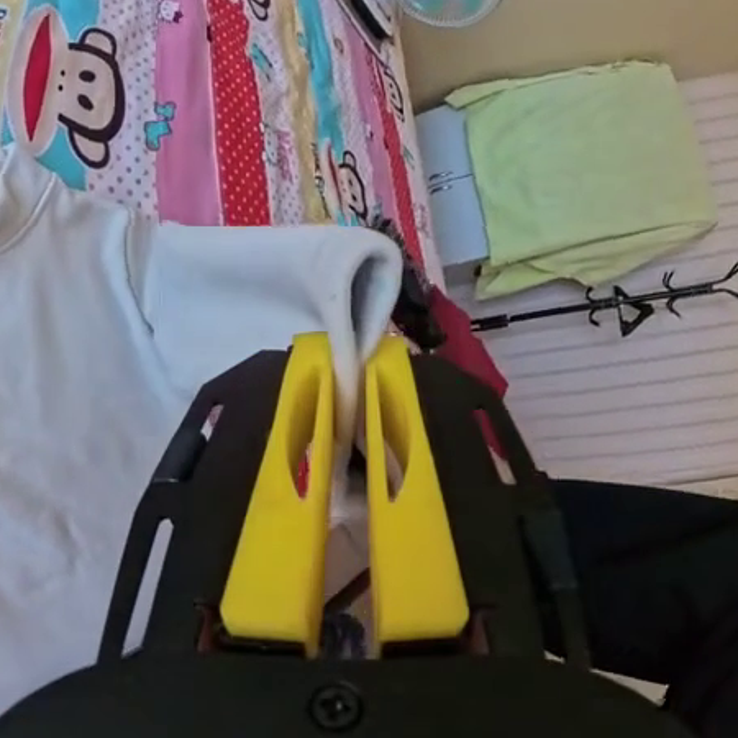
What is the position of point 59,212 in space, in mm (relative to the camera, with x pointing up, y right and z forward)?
(148, -298, 367)

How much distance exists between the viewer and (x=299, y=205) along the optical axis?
748mm

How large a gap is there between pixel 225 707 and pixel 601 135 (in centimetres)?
225.3

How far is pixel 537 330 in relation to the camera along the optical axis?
2.180 meters

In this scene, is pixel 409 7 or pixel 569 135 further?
pixel 569 135

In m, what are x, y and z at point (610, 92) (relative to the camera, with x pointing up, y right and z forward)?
(1.236, 1.109, 1.691)

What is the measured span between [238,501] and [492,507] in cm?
4.5

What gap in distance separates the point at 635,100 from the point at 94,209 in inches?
87.11

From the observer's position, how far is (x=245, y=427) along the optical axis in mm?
92

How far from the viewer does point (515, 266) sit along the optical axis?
205.4cm

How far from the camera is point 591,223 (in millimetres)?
1801

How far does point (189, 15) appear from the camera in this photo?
542 millimetres

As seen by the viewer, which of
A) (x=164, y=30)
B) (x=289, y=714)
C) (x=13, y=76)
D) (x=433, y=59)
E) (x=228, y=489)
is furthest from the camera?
(x=433, y=59)

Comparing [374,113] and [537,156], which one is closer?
[374,113]

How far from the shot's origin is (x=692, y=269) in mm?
1806

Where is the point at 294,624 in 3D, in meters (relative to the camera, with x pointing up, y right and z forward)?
(-0.038, -0.011, 0.062)

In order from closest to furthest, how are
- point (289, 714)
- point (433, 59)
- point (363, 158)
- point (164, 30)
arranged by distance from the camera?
point (289, 714)
point (164, 30)
point (363, 158)
point (433, 59)

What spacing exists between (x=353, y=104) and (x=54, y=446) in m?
0.959

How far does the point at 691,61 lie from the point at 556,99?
2.607 ft

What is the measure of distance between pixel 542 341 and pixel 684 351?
0.704 metres

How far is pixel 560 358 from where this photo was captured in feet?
7.037

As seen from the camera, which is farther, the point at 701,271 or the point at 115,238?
the point at 701,271

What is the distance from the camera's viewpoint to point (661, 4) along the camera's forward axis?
1244 mm
